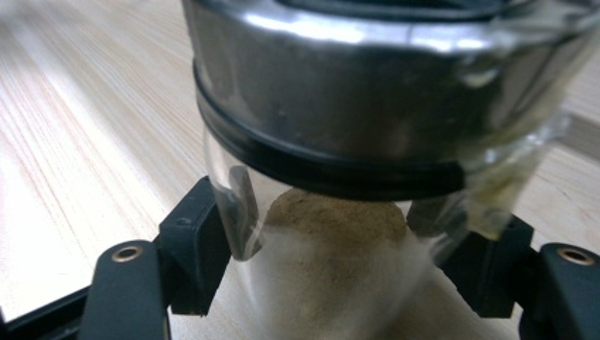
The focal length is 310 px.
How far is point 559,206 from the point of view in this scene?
0.625 ft

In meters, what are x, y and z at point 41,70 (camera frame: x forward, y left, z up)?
(0.282, 0.238, 0.092)

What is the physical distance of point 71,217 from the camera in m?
0.174

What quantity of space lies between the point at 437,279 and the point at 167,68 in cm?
28.0

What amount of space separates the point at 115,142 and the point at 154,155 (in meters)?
0.034

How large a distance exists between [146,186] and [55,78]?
0.567 feet

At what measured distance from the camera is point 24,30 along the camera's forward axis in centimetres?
33.7

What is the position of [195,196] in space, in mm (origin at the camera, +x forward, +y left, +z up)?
(83, 28, -7)

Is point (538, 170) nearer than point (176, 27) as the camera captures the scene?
Yes

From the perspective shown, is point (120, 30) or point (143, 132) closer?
point (143, 132)

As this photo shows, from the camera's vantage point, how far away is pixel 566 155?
8.76 inches

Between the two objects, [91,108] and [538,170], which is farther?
[91,108]

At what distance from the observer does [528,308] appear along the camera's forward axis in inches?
2.67

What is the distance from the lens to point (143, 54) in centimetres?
30.6

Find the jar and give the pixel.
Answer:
(333, 213)

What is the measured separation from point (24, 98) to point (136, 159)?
133mm

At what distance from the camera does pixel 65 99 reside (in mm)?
251

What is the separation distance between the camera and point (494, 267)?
0.072 meters
